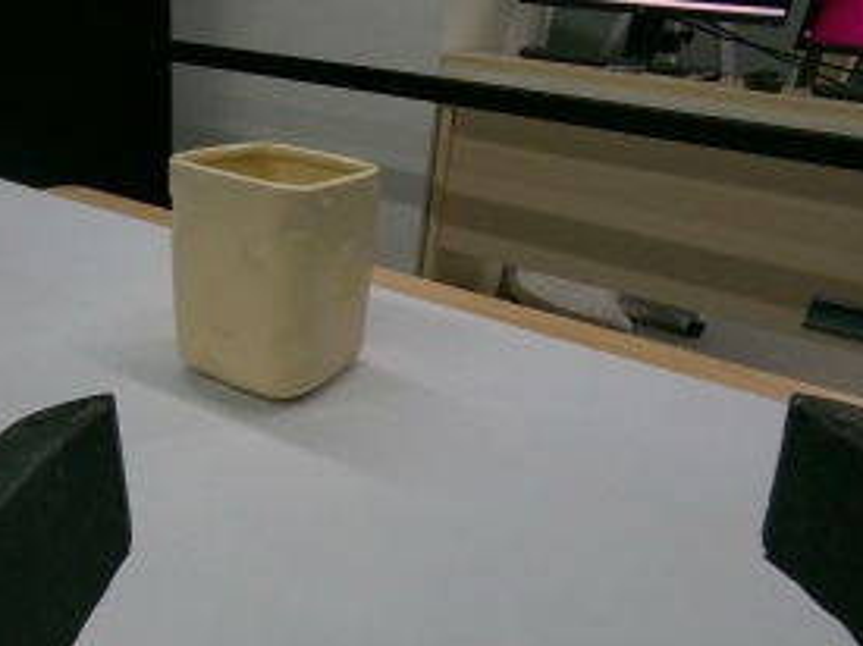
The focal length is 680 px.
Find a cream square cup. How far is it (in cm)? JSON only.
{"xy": [277, 202], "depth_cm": 28.6}
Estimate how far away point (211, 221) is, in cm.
30.4
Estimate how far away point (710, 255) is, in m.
1.340
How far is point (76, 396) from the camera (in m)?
0.328
